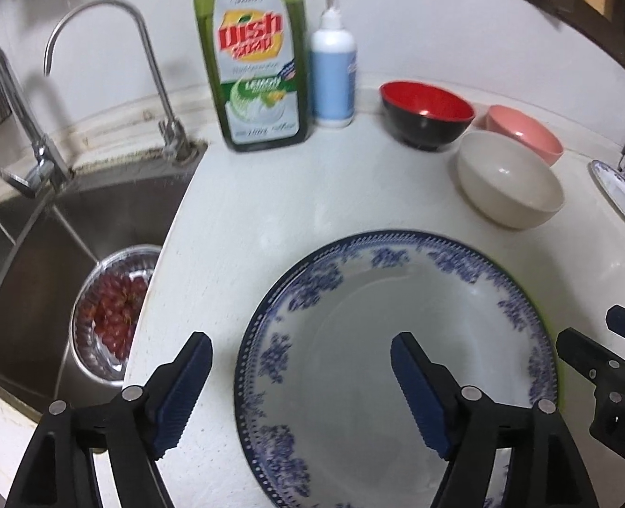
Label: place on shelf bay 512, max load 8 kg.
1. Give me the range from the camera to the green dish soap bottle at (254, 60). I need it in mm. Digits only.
218
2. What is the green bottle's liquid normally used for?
It is normally used for washing dishes.
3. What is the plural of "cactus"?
Cacti or cactuses
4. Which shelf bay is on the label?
The label says shelf bay 512.
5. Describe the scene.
A white kitchen counter holds a large plate with a blue floral rim, three bowls, a green bottle of dish soap and a pump bottle. To the left is a metal sink with a metal bowl of reddish grapes in it. Black gripper jaws reach in from the bottom of the view.
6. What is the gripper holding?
Nothing; its jaws look empty.
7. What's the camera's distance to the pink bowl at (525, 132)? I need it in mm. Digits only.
308
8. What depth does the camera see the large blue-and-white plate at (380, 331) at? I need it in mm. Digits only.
169
